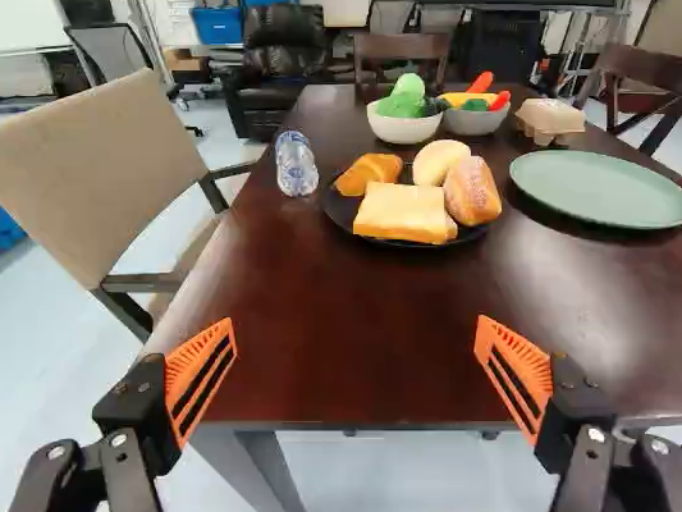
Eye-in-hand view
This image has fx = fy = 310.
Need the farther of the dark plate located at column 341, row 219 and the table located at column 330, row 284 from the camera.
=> dark plate
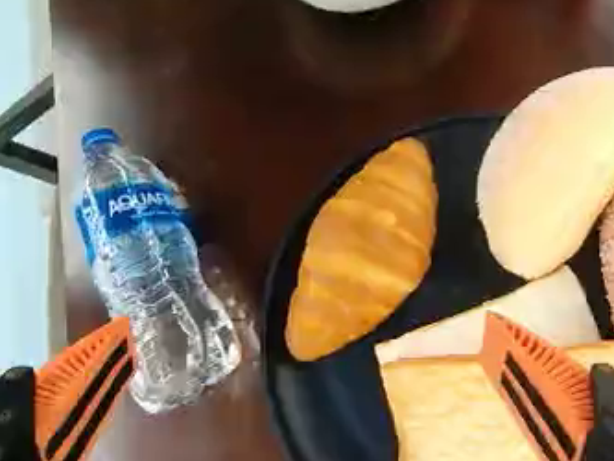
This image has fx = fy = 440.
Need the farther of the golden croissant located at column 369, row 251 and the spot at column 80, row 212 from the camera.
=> spot at column 80, row 212
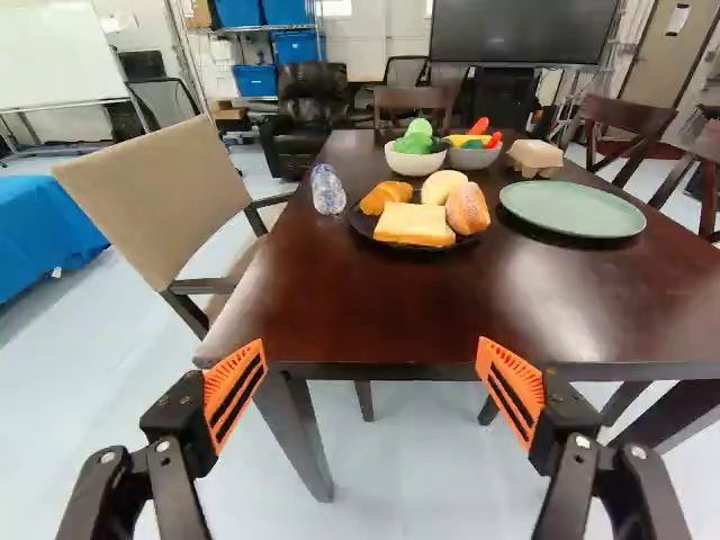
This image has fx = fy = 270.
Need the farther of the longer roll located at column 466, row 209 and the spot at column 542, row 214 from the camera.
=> spot at column 542, row 214
